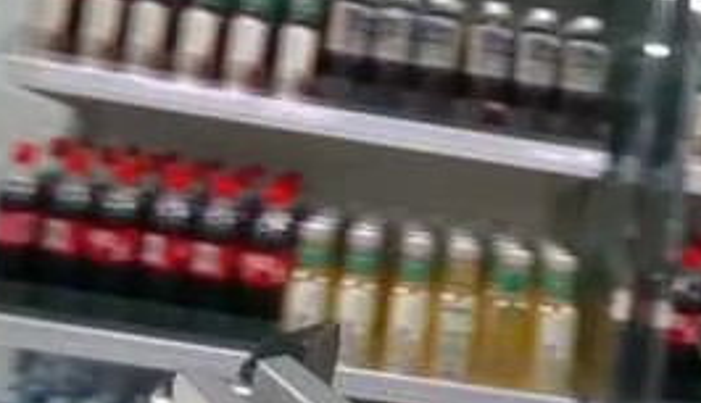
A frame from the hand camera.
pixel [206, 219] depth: 122.2cm.
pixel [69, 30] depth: 126.6cm.
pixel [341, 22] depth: 126.1cm.
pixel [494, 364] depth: 122.4cm.
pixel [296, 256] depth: 123.4cm.
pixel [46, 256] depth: 124.9cm.
